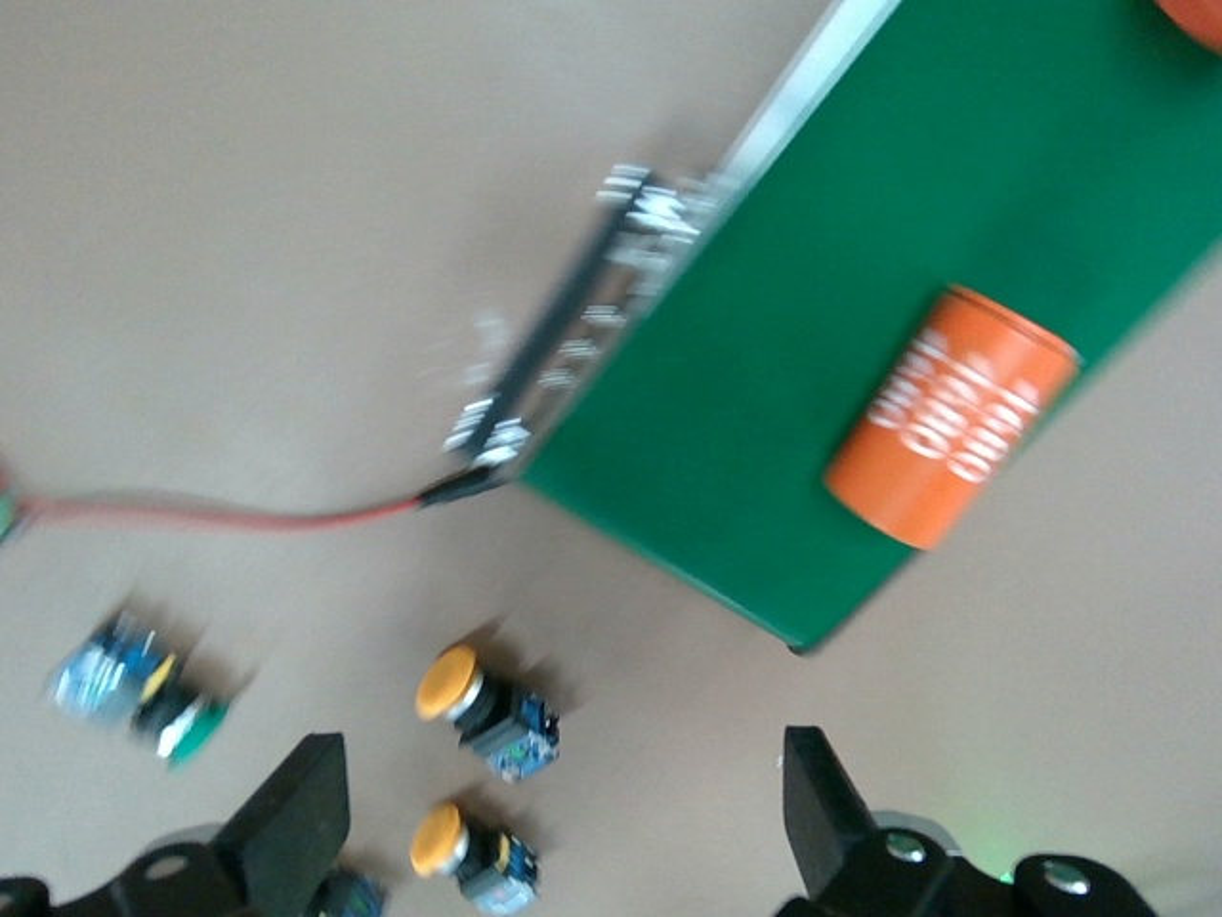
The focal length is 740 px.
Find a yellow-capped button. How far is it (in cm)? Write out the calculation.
Pixel: (451, 677)
Endpoints: (421, 717), (471, 650)
Span in the image = √((471 - 421)² + (717 - 650)²) = 84 px
True span ≈ 4.2 cm
Distance = focal length · true span / span in the image = 740 · 4.2 / 84 = 37.0 cm
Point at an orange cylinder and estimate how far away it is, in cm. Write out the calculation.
Pixel: (969, 386)
Endpoints: (879, 528), (1021, 317)
Span in the image = √((1021 - 879)² + (528 - 317)²) = 254 px
True span ≈ 8.6 cm
Distance = focal length · true span / span in the image = 740 · 8.6 / 254 = 25.1 cm
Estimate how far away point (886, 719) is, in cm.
43.6
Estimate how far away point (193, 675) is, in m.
0.404
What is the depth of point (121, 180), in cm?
29.2
